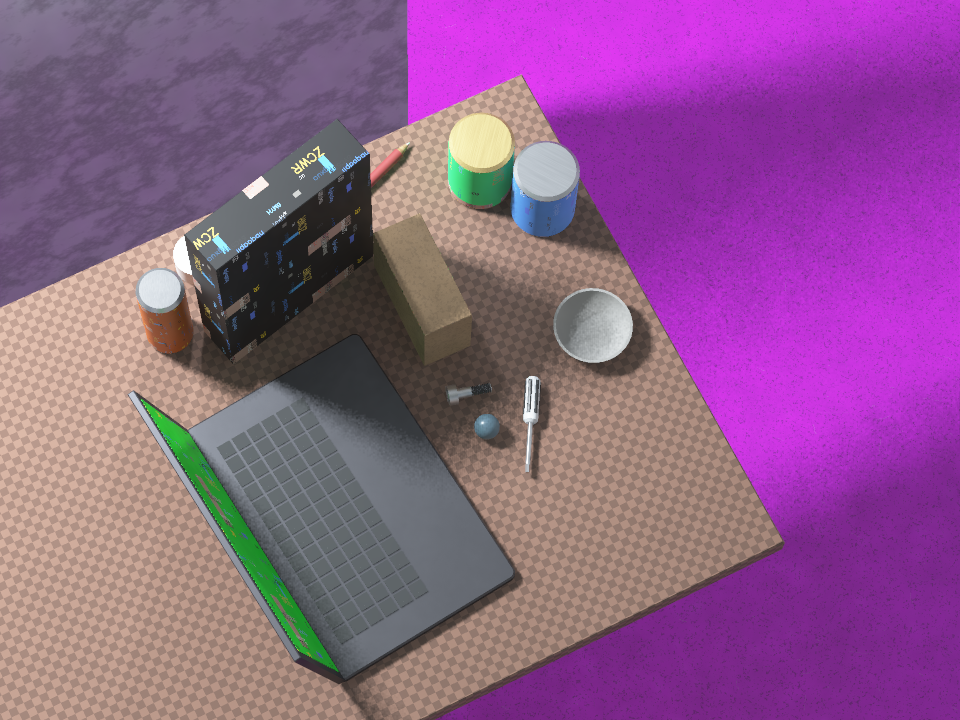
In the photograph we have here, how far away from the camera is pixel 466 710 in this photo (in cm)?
378.8

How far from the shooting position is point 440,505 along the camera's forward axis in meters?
2.992

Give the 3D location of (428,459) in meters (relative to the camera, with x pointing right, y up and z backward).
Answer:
(-0.057, -0.110, -3.010)

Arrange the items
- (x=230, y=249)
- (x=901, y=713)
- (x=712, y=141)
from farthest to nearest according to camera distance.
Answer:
(x=712, y=141) > (x=901, y=713) > (x=230, y=249)

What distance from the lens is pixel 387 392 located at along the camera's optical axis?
303.6 cm

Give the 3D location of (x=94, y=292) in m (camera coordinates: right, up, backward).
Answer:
(-0.437, 0.076, -3.082)

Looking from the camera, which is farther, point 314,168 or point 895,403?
point 895,403

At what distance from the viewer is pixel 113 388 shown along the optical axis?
304.3 cm

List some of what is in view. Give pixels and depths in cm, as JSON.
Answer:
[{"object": "box", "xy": [283, 241], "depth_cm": 286.2}]

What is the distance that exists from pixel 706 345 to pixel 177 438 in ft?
4.181

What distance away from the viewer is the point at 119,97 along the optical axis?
3.502m

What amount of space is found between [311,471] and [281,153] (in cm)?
99.1

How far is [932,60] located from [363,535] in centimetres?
157.0

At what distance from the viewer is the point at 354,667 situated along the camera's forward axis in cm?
292.7

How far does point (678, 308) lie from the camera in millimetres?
4002

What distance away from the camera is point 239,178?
3.903 meters

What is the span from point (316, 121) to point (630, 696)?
0.922 metres
